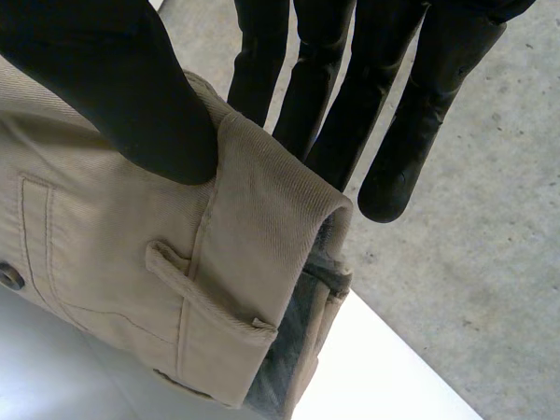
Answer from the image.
(1) What's the depth to the spot at pixel (x=399, y=236), in centimetres? Number only.
Solution: 70.4
(2) Estimate depth: the spot at pixel (x=510, y=313). I need it in centimetres. Number only.
Solution: 63.3
(3) Please identify which of the spot at pixel (x=539, y=114) and the spot at pixel (x=378, y=316) is nearest the camera.
Solution: spot at pixel (x=539, y=114)
(4) how far is the spot at pixel (x=510, y=313) from the spot at pixel (x=509, y=93) in real life
I need it in centimetres. Number only.
Solution: 37.2
(5) How far is the spot at pixel (x=399, y=236) from the spot at pixel (x=415, y=333), in centimetres? Number only.
Solution: 18.5
